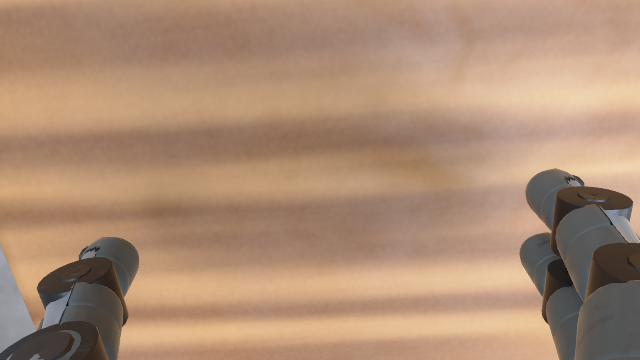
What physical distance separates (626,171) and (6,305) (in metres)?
1.472

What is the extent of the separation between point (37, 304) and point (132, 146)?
0.330 ft

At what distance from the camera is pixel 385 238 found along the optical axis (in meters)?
0.169

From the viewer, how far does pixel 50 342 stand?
0.245 ft

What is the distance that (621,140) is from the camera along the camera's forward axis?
0.505 feet

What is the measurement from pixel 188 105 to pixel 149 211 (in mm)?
52

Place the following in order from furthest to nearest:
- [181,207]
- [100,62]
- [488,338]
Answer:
1. [488,338]
2. [181,207]
3. [100,62]

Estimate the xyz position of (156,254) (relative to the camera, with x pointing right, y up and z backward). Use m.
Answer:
(-0.077, -0.035, -0.173)

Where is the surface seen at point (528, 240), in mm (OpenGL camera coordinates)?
(72, -21, -126)

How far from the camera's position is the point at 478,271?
0.175 m

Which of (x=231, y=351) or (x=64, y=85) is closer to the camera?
(x=64, y=85)

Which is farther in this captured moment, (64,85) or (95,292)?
(64,85)

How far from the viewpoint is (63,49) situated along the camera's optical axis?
0.470ft

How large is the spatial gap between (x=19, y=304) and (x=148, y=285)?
49.92 inches

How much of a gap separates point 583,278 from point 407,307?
0.115m

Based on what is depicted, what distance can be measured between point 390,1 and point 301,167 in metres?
0.073

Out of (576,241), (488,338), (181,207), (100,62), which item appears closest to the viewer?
(576,241)

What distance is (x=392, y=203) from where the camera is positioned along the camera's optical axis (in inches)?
6.45

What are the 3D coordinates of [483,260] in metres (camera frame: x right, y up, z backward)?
(0.077, -0.038, -0.173)

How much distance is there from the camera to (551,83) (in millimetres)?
147

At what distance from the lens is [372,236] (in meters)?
0.169

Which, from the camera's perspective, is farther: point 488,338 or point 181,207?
point 488,338

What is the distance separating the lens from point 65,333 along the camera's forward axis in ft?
0.252
